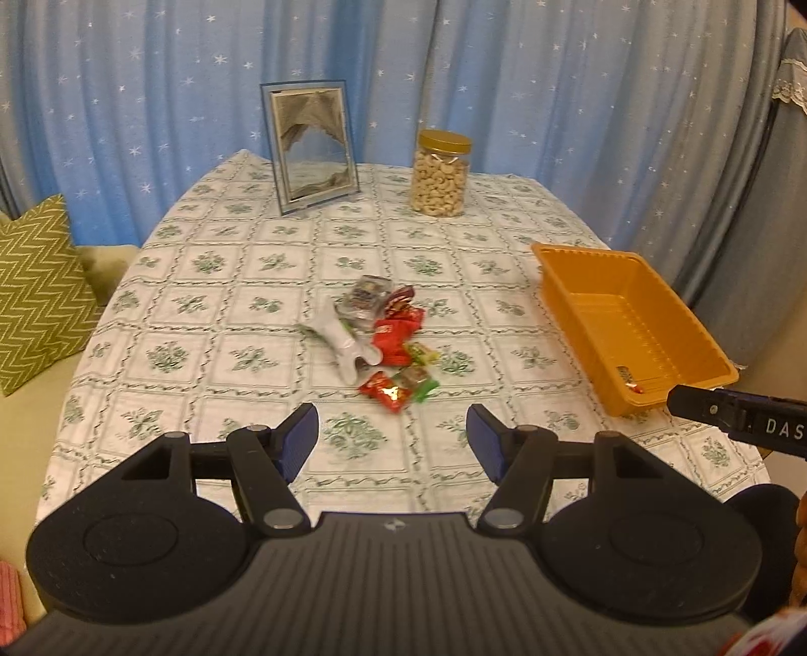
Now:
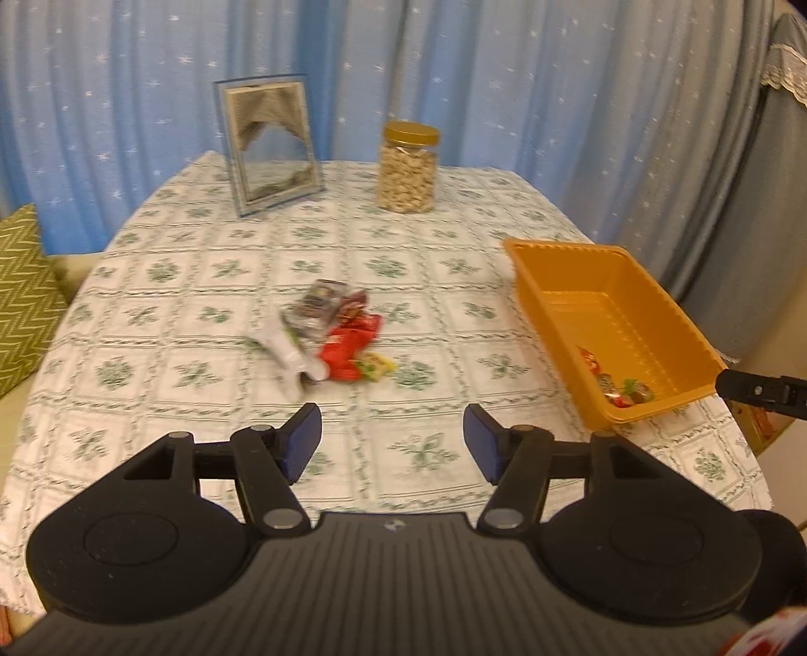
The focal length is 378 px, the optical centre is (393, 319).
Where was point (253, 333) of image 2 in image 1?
[306, 322]
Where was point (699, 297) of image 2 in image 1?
[710, 302]
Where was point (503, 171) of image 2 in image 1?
[525, 179]
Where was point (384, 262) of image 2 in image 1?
[422, 261]
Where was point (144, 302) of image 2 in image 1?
[192, 291]
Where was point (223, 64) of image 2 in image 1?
[259, 66]
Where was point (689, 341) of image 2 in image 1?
[698, 340]
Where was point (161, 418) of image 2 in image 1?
[219, 399]
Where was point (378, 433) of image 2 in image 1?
[426, 414]
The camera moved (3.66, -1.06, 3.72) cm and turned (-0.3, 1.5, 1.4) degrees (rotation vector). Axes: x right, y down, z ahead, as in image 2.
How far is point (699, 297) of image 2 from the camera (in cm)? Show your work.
Match in image 1: (710, 302)
Lens distortion: too large to triangulate
Depth ≈ 106.0 cm
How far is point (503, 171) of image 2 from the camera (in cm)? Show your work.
Match in image 1: (525, 179)
Lens distortion: too large to triangulate
Depth ≈ 86.3 cm
